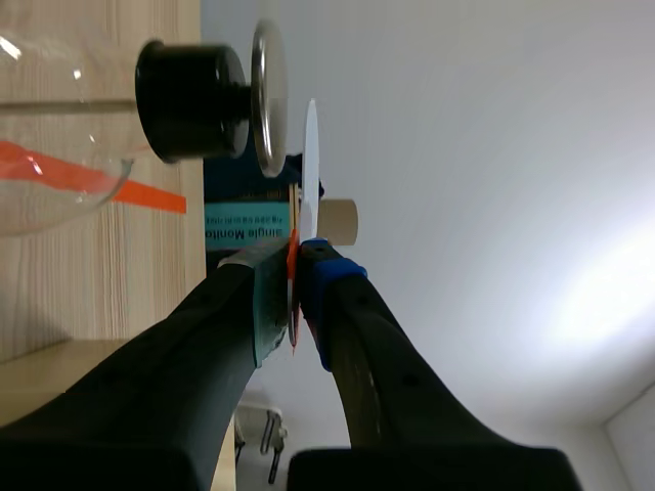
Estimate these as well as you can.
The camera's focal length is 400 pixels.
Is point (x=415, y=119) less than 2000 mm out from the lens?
Yes

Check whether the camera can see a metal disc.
Yes

